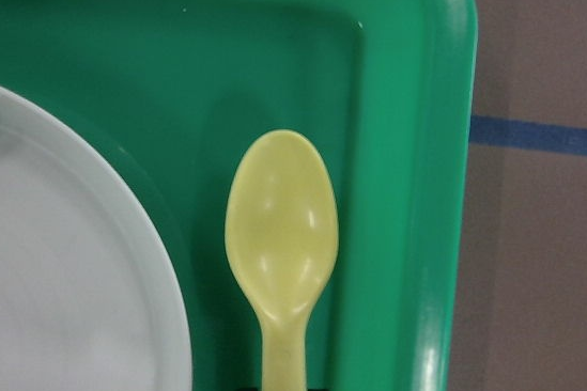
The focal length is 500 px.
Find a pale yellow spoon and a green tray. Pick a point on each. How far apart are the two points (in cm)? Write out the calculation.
Pale yellow spoon: at (282, 223), depth ≈ 15.0 cm
Green tray: at (180, 26), depth ≈ 16.6 cm
Difference across the image ≈ 7.2 cm
Depth difference = 16.6 - 15.0 = 1.6 cm
Total distance = √(difference across the image² + depth difference²) = √(7.2² + 1.6²) = 7.4 cm
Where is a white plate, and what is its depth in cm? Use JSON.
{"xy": [45, 298], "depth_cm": 15.9}
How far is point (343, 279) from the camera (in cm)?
16.9
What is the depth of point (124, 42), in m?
0.165
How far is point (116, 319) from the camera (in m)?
0.160
